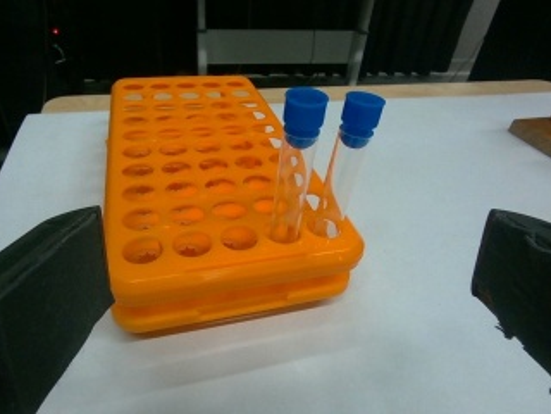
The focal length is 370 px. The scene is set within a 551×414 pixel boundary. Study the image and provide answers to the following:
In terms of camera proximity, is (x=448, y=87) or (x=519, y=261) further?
(x=448, y=87)

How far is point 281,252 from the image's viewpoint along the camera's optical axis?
0.581ft

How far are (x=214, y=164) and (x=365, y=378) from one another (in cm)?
14.7

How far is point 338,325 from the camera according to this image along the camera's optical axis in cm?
20.4

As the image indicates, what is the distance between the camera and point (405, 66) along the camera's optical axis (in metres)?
2.498

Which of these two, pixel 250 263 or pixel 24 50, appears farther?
pixel 24 50

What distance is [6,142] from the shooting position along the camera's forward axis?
1.194 m

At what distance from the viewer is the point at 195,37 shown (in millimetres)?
1658

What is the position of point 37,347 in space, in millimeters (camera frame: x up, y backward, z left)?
(-24, -60, 40)

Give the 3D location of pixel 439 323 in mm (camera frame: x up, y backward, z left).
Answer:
(-65, -214, -92)

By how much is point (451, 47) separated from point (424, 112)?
2477 mm

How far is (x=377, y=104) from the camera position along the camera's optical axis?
0.151 m

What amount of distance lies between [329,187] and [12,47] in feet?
4.382

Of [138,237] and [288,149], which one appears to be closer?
[288,149]

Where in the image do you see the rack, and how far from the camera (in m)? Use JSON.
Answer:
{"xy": [191, 199], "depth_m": 0.201}

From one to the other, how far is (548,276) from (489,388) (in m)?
0.150

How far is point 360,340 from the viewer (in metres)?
0.198

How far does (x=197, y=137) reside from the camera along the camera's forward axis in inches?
10.08
